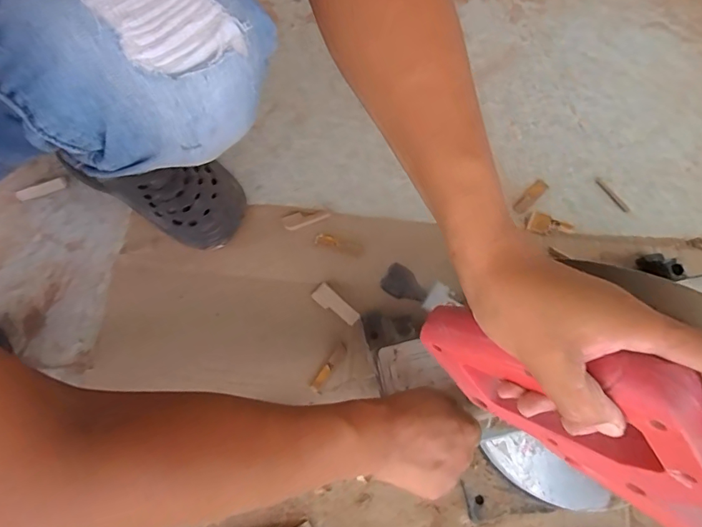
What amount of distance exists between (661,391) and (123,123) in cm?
32.2

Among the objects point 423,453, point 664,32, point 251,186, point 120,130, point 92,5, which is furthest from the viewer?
point 664,32

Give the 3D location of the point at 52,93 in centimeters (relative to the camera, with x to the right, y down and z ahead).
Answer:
(-16.1, -9.2, 24.2)

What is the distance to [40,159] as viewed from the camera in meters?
0.654

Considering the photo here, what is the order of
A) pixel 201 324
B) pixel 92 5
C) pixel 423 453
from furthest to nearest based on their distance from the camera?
pixel 201 324, pixel 423 453, pixel 92 5

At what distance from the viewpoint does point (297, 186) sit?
26.49 inches

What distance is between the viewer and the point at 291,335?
1.977 ft

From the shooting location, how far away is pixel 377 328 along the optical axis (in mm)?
598

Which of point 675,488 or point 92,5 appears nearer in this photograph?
point 92,5

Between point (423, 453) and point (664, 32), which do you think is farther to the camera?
point (664, 32)

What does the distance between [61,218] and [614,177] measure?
2.708 ft

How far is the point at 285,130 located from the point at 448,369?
480mm

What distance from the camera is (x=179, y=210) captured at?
0.583 metres

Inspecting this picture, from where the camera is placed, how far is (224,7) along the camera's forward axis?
248 millimetres

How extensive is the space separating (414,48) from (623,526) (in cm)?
60.9

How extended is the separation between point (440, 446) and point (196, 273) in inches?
15.75

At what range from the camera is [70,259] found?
615 millimetres

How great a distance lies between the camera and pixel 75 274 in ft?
2.001

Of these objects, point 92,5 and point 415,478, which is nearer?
point 92,5

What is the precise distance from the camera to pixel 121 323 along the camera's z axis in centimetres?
59.2

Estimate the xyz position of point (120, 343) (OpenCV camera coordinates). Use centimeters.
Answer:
(-29.7, 10.3, 58.0)

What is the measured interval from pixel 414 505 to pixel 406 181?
0.440 meters

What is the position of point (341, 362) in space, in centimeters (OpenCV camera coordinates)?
(-1.2, 13.0, 59.3)
